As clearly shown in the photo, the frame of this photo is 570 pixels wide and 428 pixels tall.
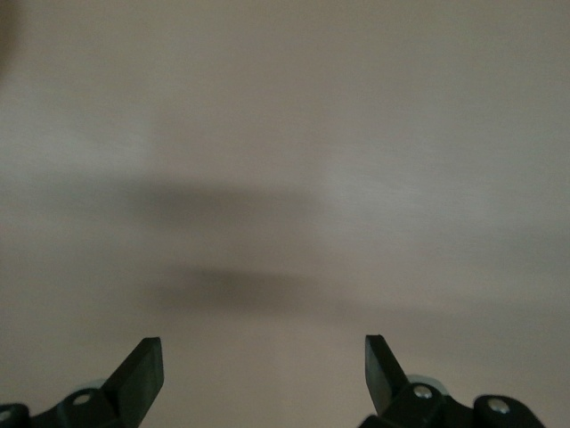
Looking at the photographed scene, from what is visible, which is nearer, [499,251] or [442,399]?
[442,399]

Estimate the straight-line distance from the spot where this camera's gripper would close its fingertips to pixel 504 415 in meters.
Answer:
0.100

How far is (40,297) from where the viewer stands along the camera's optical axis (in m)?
0.278

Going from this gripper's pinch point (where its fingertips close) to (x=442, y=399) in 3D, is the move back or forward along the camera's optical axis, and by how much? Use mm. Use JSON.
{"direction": "back", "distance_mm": 64}

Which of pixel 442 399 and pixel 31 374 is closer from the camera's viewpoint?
pixel 442 399

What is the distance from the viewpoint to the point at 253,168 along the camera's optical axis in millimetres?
269

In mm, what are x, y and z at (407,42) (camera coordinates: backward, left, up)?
(-263, -93, 133)

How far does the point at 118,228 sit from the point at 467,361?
296 mm

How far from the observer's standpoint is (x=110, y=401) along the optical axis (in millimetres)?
110

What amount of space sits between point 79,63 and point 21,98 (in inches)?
2.15

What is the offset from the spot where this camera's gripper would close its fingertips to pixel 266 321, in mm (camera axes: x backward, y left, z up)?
(-109, 5, -24)

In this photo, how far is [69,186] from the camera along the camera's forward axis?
27.5cm

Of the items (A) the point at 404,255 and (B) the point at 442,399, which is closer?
(B) the point at 442,399

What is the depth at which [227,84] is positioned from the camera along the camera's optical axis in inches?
10.53

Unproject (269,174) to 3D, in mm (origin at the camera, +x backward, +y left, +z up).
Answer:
(-269, 14, 32)

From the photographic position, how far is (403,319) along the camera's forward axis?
0.883 feet

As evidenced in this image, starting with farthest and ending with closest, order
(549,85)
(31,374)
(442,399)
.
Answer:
(31,374), (549,85), (442,399)

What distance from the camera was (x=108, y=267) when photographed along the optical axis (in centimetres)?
27.6

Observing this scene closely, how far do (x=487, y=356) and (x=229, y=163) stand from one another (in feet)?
0.829

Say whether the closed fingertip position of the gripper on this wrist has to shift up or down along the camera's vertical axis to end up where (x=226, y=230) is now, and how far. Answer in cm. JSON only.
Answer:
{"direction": "up", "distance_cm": 4.8}

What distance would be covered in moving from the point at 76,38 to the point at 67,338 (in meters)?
0.240

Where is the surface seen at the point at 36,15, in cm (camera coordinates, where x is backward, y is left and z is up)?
(-27.0, 19.8, 15.7)

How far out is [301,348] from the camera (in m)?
0.273

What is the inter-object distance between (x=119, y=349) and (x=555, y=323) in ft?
1.135

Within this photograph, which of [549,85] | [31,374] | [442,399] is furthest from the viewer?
[31,374]

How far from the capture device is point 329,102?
266 millimetres

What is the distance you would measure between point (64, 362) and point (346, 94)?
0.312 meters
